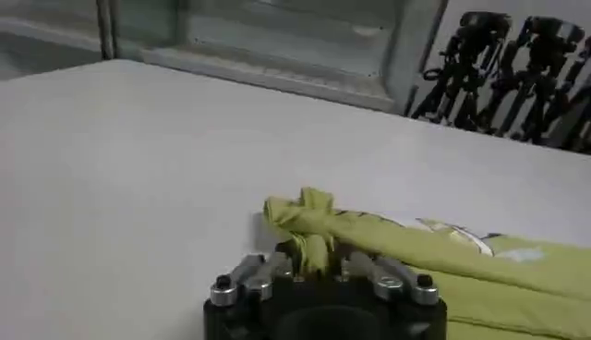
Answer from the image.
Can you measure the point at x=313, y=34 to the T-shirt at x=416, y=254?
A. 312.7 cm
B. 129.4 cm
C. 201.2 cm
B
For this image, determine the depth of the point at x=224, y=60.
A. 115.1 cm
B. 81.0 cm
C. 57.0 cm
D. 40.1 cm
A
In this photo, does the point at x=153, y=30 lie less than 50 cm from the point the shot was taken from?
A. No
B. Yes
A
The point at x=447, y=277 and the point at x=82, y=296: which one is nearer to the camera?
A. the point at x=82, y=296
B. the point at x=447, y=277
A
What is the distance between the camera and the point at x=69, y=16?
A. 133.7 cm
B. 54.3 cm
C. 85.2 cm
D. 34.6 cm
A
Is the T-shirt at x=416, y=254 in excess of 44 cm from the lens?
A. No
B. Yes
A
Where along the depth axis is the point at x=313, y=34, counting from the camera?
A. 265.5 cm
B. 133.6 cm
B
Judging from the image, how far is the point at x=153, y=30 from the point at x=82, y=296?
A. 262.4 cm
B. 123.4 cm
B
